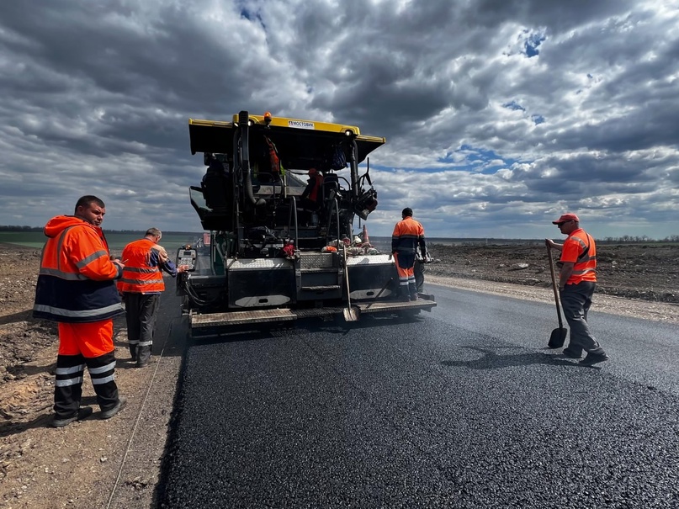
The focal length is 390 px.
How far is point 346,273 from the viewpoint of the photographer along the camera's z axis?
5484mm

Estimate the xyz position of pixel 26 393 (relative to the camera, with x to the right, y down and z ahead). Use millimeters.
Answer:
(-2870, 1273, 3568)

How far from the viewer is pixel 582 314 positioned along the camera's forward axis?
4.20 metres

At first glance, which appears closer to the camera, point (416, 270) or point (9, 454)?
point (9, 454)

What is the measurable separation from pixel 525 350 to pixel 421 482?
281cm

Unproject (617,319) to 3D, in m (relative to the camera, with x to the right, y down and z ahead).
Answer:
(4.62, 1.07, 6.46)

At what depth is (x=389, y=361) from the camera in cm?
396

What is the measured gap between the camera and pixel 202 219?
6.30 m

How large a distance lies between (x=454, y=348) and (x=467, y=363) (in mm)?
507

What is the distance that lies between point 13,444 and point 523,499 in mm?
3164

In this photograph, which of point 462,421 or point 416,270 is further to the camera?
point 416,270

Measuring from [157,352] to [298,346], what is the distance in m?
1.82

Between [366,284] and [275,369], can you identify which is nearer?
[275,369]

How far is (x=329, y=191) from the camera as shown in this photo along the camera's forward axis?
6328 mm

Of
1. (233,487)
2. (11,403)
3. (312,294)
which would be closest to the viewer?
(233,487)

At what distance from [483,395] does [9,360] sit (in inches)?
217

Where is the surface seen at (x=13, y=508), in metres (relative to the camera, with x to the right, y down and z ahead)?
(-1.65, 1.28, 1.97)

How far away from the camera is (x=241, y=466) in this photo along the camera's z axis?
7.22 ft

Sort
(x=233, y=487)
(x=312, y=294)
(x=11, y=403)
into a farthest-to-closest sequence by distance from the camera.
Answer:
(x=312, y=294) > (x=11, y=403) > (x=233, y=487)

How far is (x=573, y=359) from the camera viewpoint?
4.04 m

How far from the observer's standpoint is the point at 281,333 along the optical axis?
5133 millimetres

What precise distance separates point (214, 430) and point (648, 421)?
2.94m

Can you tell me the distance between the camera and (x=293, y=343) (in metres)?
4.67
